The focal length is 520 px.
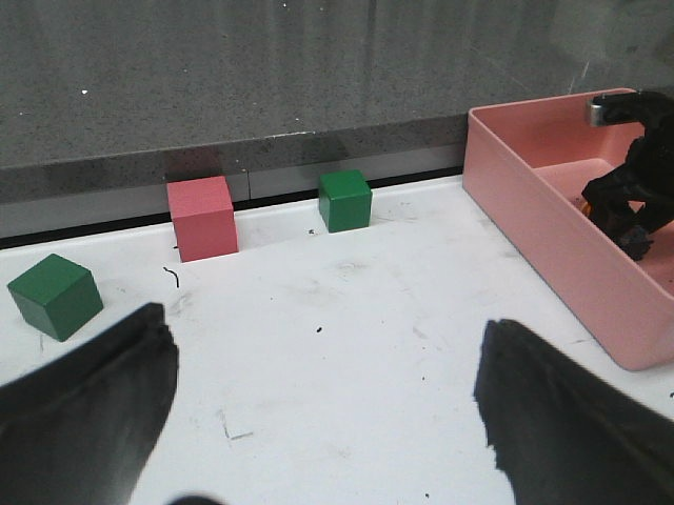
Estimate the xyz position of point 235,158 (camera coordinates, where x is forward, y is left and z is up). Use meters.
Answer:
(0.557, 0.111, 0.076)

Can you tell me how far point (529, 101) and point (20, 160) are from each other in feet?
1.809

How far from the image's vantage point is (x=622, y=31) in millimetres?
852

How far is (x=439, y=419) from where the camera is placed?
1.362ft

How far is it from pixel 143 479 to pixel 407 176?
1.447 ft

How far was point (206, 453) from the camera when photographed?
0.386 meters

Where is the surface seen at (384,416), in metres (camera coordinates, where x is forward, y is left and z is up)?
(0.415, -0.038, -0.150)

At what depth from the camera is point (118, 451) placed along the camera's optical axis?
0.087 m

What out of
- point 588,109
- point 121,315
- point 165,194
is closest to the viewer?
point 121,315

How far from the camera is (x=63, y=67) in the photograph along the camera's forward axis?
659 millimetres

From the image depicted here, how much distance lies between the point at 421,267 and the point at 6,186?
0.419m

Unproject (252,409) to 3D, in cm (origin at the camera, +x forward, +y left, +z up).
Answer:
(41.5, 6.9, -14.5)

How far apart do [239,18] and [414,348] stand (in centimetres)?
61.1

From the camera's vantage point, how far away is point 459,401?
1.404 feet

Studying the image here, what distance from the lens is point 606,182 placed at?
0.490 meters

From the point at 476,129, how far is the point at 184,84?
0.355m

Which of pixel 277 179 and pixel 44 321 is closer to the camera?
pixel 44 321

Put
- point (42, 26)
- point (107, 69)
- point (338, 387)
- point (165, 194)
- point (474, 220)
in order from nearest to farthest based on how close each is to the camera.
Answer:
point (338, 387) < point (165, 194) < point (474, 220) < point (107, 69) < point (42, 26)

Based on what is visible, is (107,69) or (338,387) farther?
(107,69)

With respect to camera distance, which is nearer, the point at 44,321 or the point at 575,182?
the point at 44,321

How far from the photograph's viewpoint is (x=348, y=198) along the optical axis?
0.555 meters

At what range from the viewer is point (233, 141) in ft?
1.786

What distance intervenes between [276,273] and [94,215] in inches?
8.28
